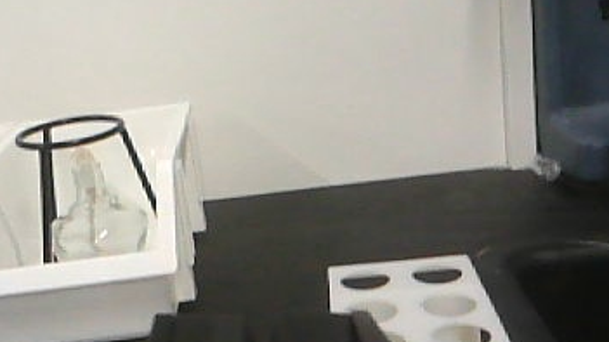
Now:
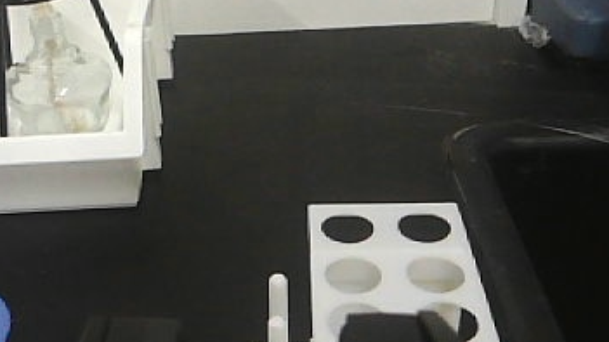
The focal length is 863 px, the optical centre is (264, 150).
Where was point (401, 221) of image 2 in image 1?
[416, 277]
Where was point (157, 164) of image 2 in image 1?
[191, 295]
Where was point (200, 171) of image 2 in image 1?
[233, 300]
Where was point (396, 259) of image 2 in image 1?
[412, 303]
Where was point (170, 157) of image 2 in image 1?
[205, 292]
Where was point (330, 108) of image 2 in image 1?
[356, 242]
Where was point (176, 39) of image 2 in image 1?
[208, 201]
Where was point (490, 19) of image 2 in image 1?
[504, 164]
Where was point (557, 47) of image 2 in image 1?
[569, 176]
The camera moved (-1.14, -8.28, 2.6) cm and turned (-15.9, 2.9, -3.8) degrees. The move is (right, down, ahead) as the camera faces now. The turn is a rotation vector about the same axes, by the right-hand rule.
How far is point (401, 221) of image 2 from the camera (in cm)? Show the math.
Same point in image 1: (416, 277)
Lens distortion: small
Corrected for the turn = (416, 277) rotated by (15.9, -2.9, 3.8) degrees = (370, 44)
Shift in y = 44 − 221 = -177 px
Pixels from centre = 44 − 150 = -106 px
Depth = (focal length × move down − pixels from centre × move ahead) ÷ shift = (863 × (-8.28) − (-106) × 2.6) ÷ (-177) = (-7145.64 − (-275.6)) ÷ (-177) = -6870.04 ÷ (-177) = 38.8 cm
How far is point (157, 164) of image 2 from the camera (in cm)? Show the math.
Same point in image 1: (191, 295)
Lens distortion: small
Corrected for the turn = (191, 295) rotated by (15.9, -2.9, 3.8) degrees = (146, 47)
Shift in y = 47 − 164 = -117 px
Pixels from centre = 47 − 150 = -103 px
Depth = (focal length × move down − pixels from centre × move ahead) ÷ shift = (863 × (-8.28) − (-103) × 2.6) ÷ (-117) = (-7145.64 − (-267.8)) ÷ (-117) = -6877.84 ÷ (-117) = 58.8 cm
